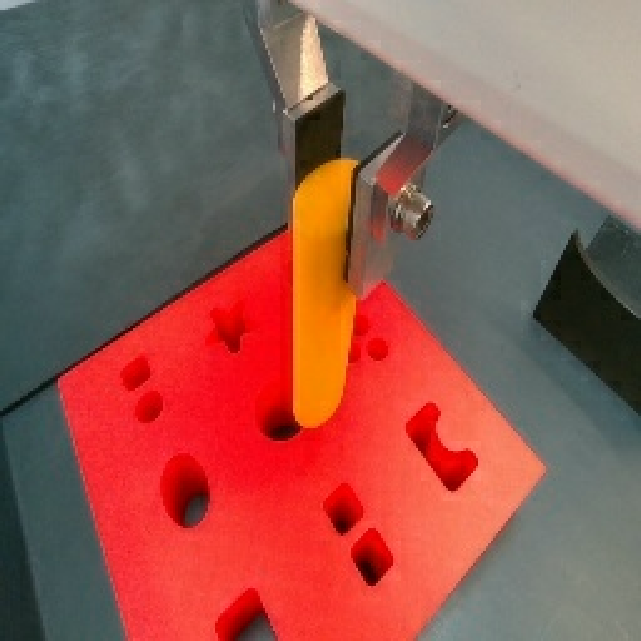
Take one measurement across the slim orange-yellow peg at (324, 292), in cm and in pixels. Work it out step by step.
True size ≈ 10.3 cm
Edge pixels: (324, 166), (324, 421)
Size in pixels = 421 - 166 = 255 px
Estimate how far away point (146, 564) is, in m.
0.212
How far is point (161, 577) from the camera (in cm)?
20.8
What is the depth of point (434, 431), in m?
0.250
